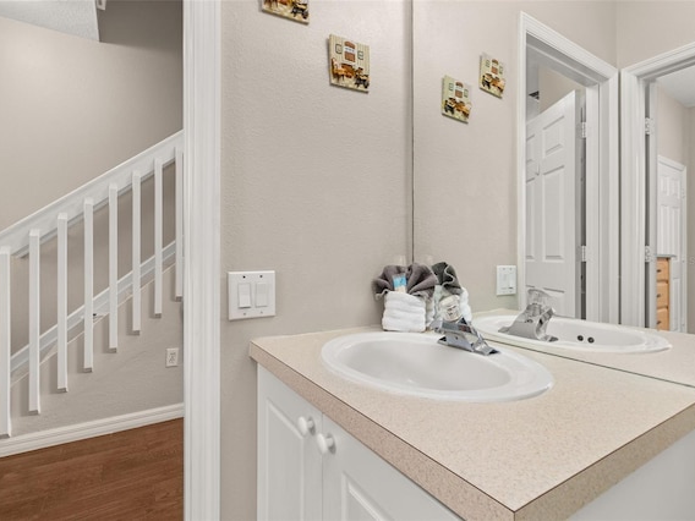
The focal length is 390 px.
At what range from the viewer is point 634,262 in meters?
0.75

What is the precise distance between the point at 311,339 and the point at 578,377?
59 cm

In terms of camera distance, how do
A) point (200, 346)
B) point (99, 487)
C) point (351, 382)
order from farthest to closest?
point (99, 487), point (200, 346), point (351, 382)

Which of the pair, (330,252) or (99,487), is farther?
(99,487)

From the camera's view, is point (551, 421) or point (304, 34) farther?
point (304, 34)

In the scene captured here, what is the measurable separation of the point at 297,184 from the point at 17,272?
249 cm

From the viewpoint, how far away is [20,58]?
8.54 ft

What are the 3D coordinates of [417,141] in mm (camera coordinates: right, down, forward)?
(220, -375, 1240)

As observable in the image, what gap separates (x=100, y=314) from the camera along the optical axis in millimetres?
2233

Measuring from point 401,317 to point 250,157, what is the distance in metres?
0.58

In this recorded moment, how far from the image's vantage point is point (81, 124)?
277cm

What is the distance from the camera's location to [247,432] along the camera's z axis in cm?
100

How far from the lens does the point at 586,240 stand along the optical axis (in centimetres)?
83

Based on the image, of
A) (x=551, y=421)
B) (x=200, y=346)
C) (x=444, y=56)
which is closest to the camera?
(x=551, y=421)

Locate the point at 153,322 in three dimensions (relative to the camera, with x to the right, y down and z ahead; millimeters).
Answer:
(-1133, 361, 2275)

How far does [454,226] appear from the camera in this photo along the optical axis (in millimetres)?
1204

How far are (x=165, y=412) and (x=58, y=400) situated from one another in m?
0.55

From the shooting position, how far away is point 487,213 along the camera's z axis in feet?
3.61

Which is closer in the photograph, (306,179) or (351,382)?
(351,382)

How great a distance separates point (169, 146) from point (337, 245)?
70.3 inches

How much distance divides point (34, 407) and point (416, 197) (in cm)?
217

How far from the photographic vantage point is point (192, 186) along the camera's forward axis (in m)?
0.93

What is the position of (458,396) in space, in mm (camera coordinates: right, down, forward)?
(163, 202, 584)
